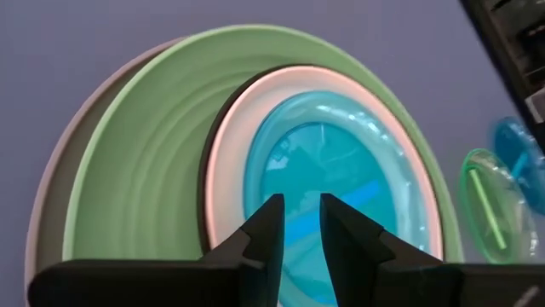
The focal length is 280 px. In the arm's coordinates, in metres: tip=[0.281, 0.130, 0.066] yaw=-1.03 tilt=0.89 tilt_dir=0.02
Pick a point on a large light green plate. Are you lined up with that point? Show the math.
Large light green plate: pixel (131, 220)
Where the gripper would land if it went straight down: (220, 230)
Error right in the picture ≈ -0.054 m
Error up in the picture ≈ -0.003 m
Picture right, in the arm's axes = (cos(yaw), sin(yaw)) = (cos(-1.03), sin(-1.03)) = (0.515, -0.857)
Picture up, in the arm's axes = (-sin(yaw), cos(yaw)) = (0.857, 0.515)
Move = error right × picture right + error up × picture up = -0.054 × (0.515, -0.857) + (-0.003) × (0.857, 0.515) = (-0.030, 0.045) m
Target = tip + move = (0.281, 0.130) + (-0.030, 0.045) = (0.251, 0.175) m
Length of the move = √((-0.030)² + 0.045²) = 0.054 m
Lined up (within 0.02 m)? 0.054 ≥ 0.02, so no
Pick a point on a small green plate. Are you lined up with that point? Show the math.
Small green plate: pixel (504, 233)
Where the gripper would land if it went straight down: (220, 230)
Error right in the picture ≈ 0.359 m
Error up in the picture ≈ 0.019 m
Picture right, in the arm's axes = (cos(yaw), sin(yaw)) = (cos(-1.03), sin(-1.03)) = (0.515, -0.857)
Picture up, in the arm's axes = (-sin(yaw), cos(yaw)) = (0.857, 0.515)
Move = error right × picture right + error up × picture up = 0.359 × (0.515, -0.857) + 0.019 × (0.857, 0.515) = (0.201, -0.298) m
Target = tip + move = (0.281, 0.130) + (0.201, -0.298) = (0.482, -0.168) m
Length of the move = √(0.201² + (-0.298)²) = 0.359 m
Lined up (within 0.02 m)? 0.359 ≥ 0.02, so no
